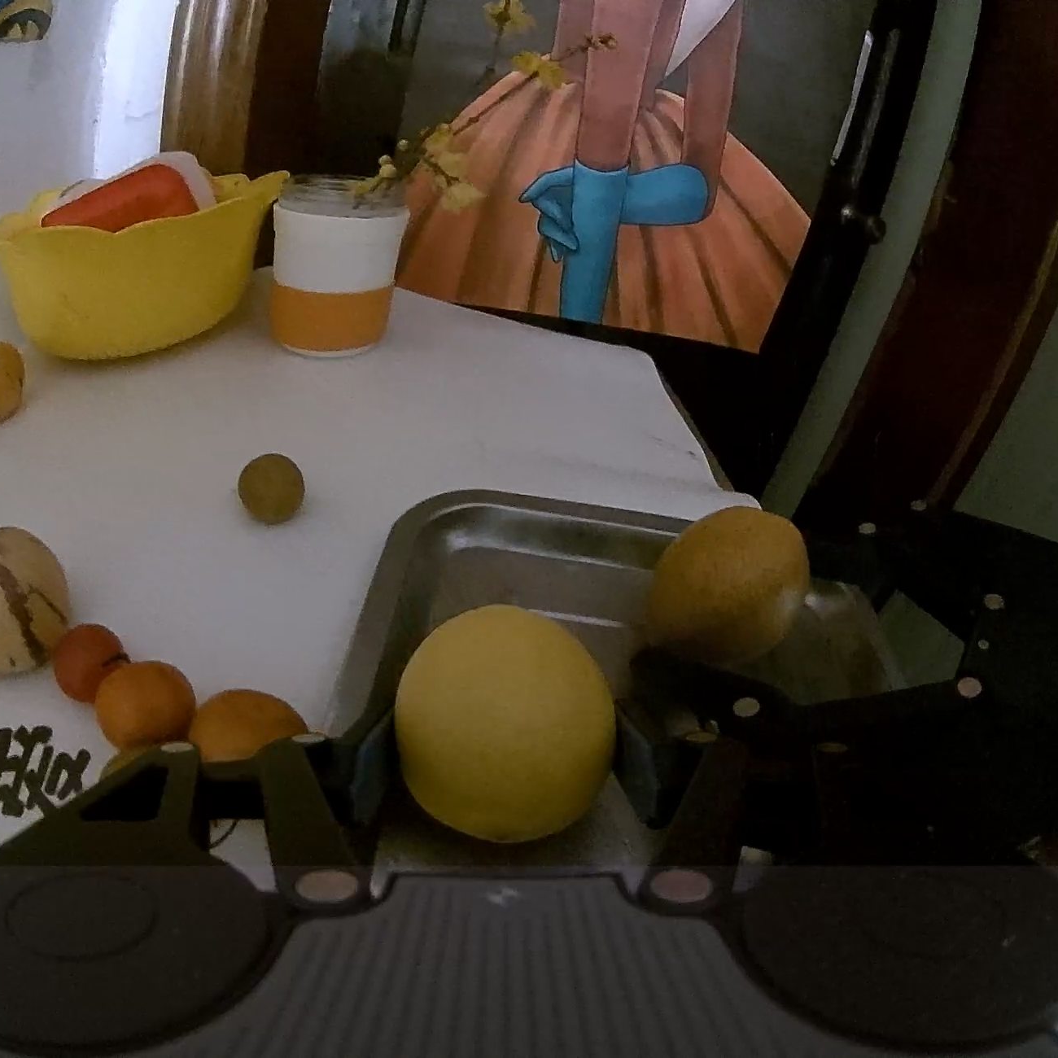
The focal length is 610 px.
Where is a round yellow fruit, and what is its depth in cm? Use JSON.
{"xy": [505, 721], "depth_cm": 12.4}
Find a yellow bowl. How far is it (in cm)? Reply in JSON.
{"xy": [143, 288], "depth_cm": 26.3}
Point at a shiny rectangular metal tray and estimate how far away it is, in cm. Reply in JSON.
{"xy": [578, 563], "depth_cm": 24.6}
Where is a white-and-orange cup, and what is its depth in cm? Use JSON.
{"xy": [338, 244], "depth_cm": 29.9}
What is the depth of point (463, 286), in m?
0.706
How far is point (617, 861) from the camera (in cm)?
15.3
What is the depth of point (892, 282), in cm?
71.1
